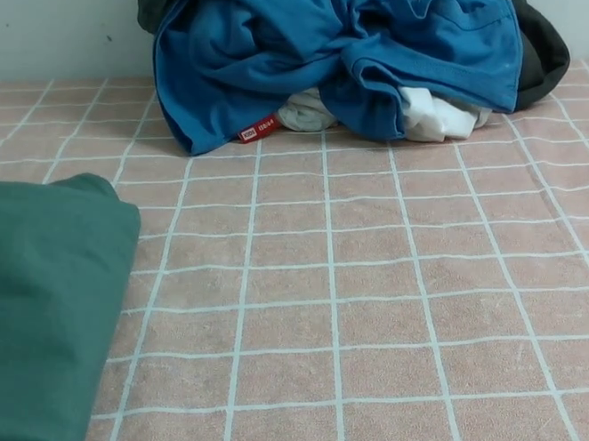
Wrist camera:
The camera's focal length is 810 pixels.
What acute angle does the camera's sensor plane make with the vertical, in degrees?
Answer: About 28°
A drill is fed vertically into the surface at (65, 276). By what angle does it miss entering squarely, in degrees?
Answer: About 33°
